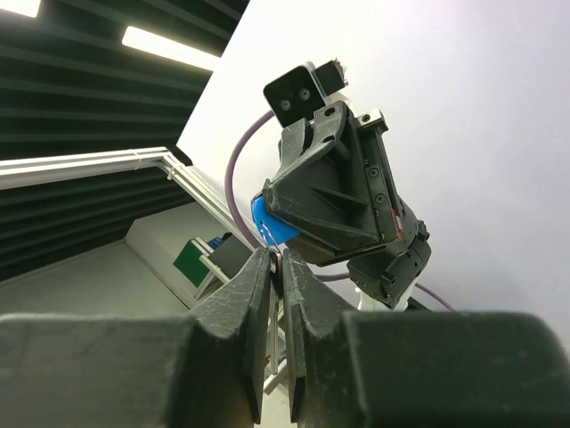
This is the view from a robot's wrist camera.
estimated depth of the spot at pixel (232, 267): 912 millimetres
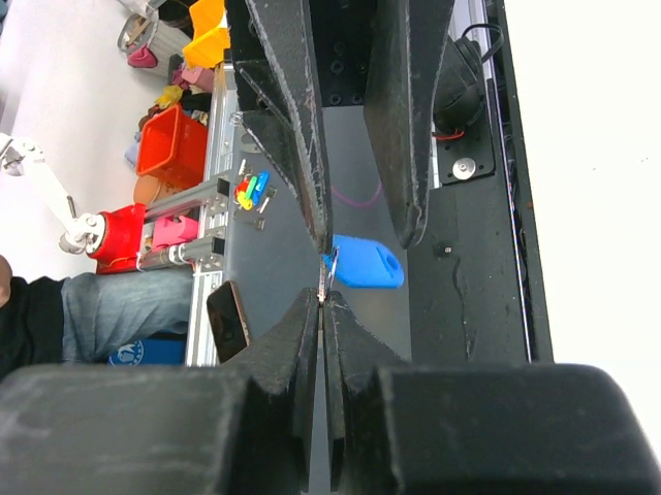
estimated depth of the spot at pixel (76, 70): 2191 millimetres
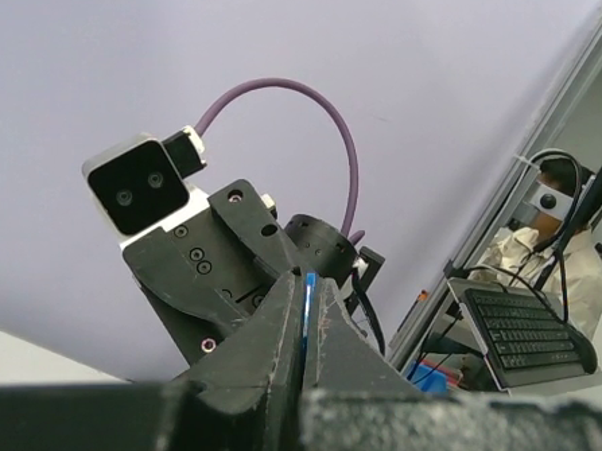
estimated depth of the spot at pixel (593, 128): 4048 millimetres
